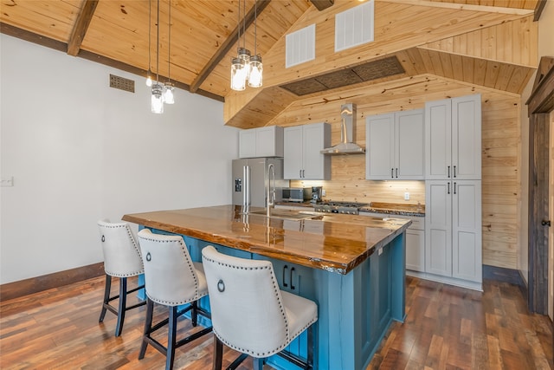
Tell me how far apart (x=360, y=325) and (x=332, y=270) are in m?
0.63

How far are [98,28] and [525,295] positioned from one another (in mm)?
5926

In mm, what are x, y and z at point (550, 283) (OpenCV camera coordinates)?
(2531, 915, 2461)

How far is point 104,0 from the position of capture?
120 inches

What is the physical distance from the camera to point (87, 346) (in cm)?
212

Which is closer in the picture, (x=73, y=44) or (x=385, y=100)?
(x=73, y=44)

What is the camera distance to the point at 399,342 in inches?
83.7

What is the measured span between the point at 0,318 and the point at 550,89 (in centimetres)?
527

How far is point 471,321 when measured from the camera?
2453 mm

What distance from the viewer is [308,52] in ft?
13.2

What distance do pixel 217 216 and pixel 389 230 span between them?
5.07ft

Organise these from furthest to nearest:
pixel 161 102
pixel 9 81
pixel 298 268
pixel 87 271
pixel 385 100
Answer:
pixel 385 100, pixel 87 271, pixel 9 81, pixel 161 102, pixel 298 268

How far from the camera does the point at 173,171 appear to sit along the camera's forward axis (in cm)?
457

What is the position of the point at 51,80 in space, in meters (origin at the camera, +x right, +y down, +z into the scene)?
(-2.78, -1.29, 3.28)

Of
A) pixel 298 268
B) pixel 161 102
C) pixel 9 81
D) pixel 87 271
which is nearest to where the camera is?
pixel 298 268

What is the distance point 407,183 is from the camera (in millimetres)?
4137

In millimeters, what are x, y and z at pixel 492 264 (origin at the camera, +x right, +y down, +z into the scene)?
(2846, 1054, 3514)

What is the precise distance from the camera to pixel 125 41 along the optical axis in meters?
3.60

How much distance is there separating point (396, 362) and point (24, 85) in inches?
184

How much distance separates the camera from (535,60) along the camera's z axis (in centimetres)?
252

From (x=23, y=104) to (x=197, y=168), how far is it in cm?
246

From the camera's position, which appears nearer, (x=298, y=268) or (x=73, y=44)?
(x=298, y=268)

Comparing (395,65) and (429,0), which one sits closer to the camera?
(429,0)
